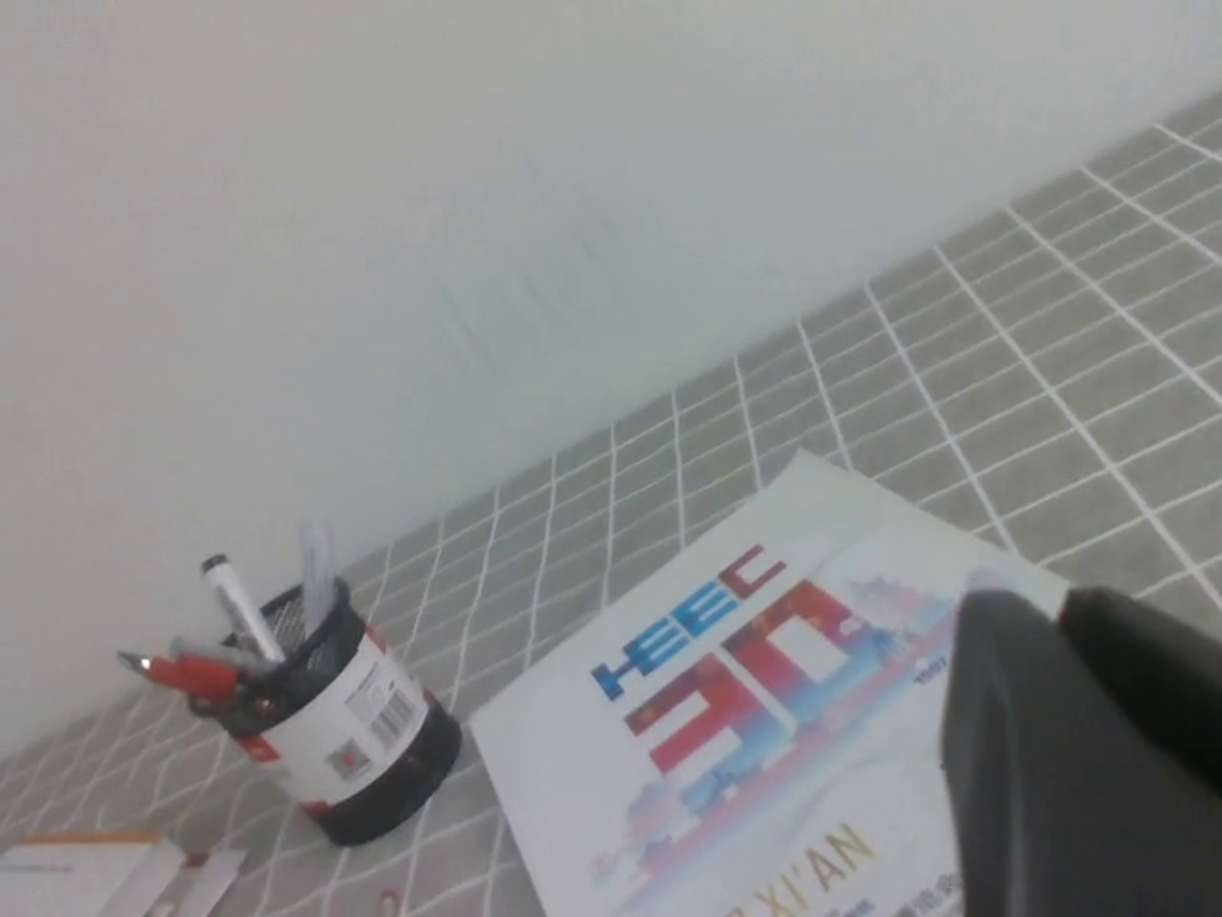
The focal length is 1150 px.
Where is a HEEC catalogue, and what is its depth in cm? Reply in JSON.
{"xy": [764, 726], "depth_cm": 42.2}
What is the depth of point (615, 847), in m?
0.418
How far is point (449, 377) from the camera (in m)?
0.815
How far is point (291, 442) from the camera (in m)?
0.840
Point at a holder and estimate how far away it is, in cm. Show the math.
Pixel: (342, 736)
Edges: (275, 778), (388, 656)
Apparent span = √((388 - 275)² + (778 - 656)²) = 166 px
Actual span ≈ 7.4 cm
Distance = focal length × actual span / apparent span = 1150 × 7.4 / 166 = 51.3 cm
